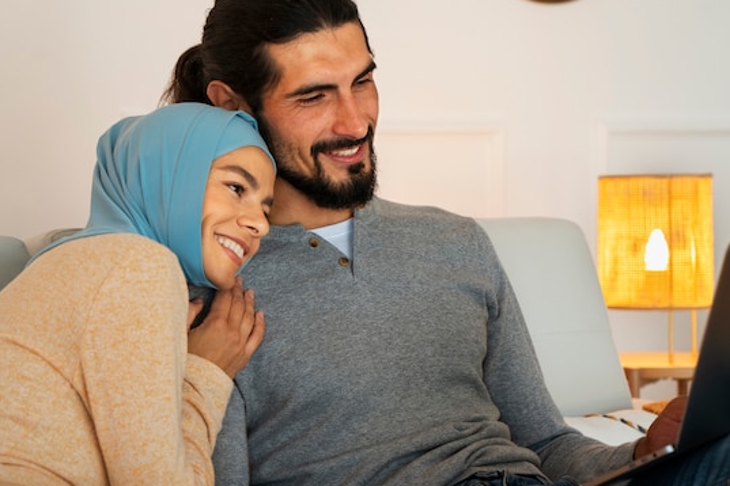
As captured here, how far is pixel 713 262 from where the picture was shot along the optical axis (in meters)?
3.20

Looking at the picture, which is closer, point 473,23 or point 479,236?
point 479,236

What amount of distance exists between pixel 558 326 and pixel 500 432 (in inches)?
25.2

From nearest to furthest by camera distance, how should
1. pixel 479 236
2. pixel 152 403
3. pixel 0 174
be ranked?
pixel 152 403
pixel 479 236
pixel 0 174

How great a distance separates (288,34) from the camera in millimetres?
1803

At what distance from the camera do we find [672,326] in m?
3.27

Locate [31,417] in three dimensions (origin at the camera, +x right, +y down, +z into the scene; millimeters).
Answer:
(-357, 187, 1278)

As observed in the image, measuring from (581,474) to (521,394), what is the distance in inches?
7.3

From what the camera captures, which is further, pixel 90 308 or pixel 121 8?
pixel 121 8

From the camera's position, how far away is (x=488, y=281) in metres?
1.86

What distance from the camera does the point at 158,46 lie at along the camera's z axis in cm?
323

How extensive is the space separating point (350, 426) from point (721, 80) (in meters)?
2.29

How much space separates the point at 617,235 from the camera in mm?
3142

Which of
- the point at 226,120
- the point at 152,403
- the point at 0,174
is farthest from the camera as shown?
the point at 0,174

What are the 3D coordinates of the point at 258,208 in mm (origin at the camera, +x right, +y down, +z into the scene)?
(-144, -47, 1609)

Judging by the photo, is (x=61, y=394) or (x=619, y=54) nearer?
(x=61, y=394)

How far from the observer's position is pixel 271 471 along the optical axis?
1687mm

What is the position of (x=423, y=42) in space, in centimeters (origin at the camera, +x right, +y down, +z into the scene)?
(17, -57, 339)

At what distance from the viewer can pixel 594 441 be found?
174 centimetres

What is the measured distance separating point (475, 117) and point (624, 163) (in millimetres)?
479

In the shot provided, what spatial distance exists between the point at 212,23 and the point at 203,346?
22.4 inches

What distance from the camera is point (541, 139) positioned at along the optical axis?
11.3ft

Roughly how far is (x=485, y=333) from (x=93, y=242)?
2.26 ft
